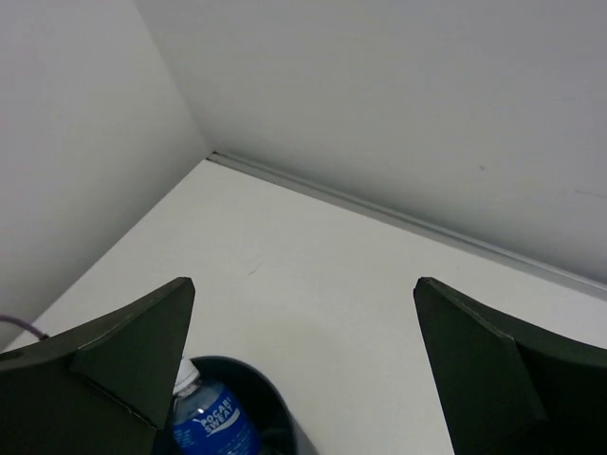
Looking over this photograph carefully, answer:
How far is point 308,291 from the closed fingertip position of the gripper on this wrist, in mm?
526

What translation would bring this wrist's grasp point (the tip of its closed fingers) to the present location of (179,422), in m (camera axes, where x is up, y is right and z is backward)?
(-0.150, -0.115, -0.185)

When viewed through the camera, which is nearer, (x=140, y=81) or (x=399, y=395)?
(x=399, y=395)

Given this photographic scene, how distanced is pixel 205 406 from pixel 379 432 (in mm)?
279

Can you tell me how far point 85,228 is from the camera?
34.95 inches

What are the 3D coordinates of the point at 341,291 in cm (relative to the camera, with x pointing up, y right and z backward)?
(-10.4, 5.5, -65.4)

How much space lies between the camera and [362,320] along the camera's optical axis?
612 mm

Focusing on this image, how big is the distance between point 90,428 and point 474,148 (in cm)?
59.4

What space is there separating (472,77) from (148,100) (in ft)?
2.477

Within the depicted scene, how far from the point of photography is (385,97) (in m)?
0.594

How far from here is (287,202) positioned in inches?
32.10

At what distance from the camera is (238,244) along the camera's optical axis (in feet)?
2.525

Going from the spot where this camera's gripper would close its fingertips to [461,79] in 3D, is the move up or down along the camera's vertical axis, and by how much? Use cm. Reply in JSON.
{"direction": "up", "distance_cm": 23.0}

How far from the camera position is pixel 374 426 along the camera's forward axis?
0.514m

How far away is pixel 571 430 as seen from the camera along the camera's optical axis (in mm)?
63

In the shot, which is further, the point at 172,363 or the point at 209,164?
the point at 209,164

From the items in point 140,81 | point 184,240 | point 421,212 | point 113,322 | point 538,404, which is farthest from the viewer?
point 140,81

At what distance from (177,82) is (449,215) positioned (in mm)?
723

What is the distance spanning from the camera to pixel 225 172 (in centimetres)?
92.3

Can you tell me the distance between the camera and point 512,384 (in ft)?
0.263

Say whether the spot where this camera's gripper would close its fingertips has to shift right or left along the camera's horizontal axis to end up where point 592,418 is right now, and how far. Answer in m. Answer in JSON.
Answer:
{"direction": "right", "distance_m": 0.047}

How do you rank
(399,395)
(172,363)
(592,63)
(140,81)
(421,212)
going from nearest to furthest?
(172,363)
(592,63)
(399,395)
(421,212)
(140,81)

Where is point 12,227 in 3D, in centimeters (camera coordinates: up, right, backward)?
(1.1, -61.7, -76.4)

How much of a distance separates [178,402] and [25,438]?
31.7 centimetres

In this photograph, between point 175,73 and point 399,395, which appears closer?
point 399,395

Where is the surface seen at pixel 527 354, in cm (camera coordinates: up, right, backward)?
(-2.5, 4.4, -7.5)

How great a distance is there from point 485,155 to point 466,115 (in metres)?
0.073
